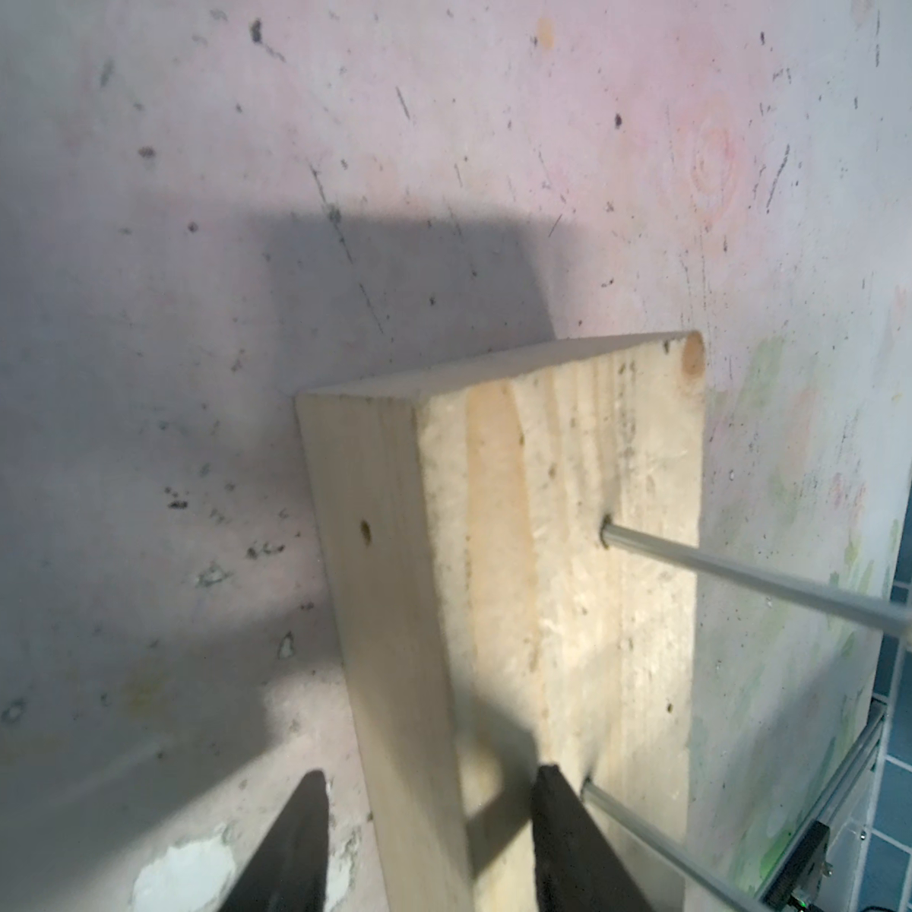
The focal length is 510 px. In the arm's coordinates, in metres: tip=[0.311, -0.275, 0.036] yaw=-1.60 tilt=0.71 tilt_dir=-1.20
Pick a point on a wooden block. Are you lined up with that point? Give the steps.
Wooden block: pixel (545, 512)
Where the gripper would land, going straight down: (428, 778)
Error right in the image ~ 0.016 m
Error up in the image ~ 0.047 m
Image right, in the arm's axes = (cos(yaw), sin(yaw)) = (cos(-1.60), sin(-1.60)) = (-0.029, -1.000)
Image up, in the arm's axes = (-sin(yaw), cos(yaw)) = (1.000, -0.029)
Move = error right * image right + error up * image up = 0.016 * (-0.029, -1.000) + 0.047 * (1.000, -0.029) = (0.047, -0.017) m
Goal = tip + move = (0.311, -0.275) + (0.047, -0.017) = (0.358, -0.292) m
Distance to move = sqrt(0.047**2 + (-0.017)**2) = 0.050 m
Lined up (within 0.02 m)? 0.050 >= 0.02, so no
